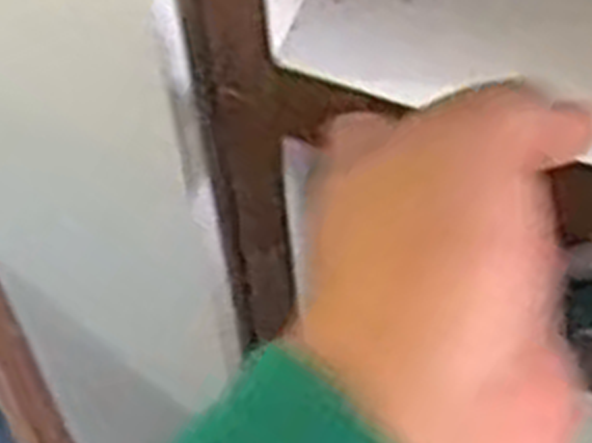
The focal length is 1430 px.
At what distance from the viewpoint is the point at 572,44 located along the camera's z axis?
45.6 cm

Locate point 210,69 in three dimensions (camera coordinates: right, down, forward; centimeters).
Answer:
(-2.7, -4.9, 46.0)

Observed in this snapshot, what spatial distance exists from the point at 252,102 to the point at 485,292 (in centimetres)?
17.1

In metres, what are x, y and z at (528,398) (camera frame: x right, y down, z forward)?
(0.052, 0.039, 0.322)

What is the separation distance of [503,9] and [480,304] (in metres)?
0.17

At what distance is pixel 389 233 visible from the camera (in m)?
0.32

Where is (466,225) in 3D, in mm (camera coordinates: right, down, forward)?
(38, 1, 319)

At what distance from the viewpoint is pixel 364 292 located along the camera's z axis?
311 millimetres

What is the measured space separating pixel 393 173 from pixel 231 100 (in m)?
0.15

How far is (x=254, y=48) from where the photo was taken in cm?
44.3

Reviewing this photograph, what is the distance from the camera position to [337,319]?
31.2 centimetres

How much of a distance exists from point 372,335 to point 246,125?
0.18 meters

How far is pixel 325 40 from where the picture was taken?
1.485 ft

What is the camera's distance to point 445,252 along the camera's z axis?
31.5 centimetres

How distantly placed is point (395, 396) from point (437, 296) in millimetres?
23

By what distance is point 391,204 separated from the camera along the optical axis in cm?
32.0

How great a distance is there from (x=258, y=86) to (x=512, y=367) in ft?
0.56

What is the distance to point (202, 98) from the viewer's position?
47.5 centimetres
